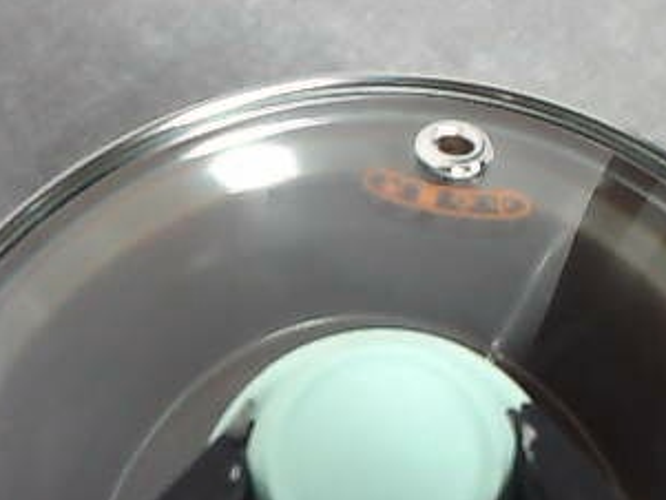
Measured from the camera, the surface at (x=434, y=434) is 0.11 m away.
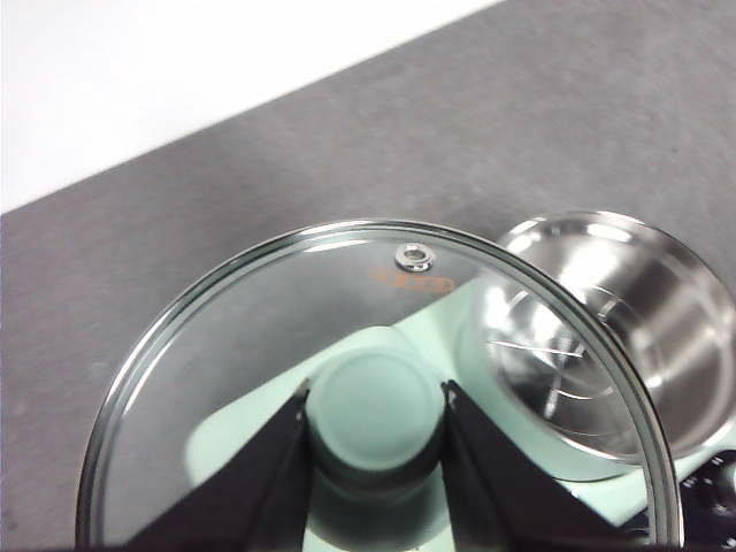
Measured from the camera, the surface at (x=712, y=81) is 0.59 m away.
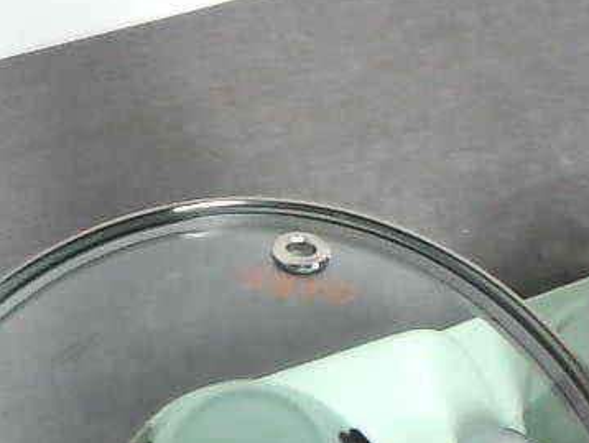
Measured from the camera, the surface at (x=60, y=96) is 0.53 m away.
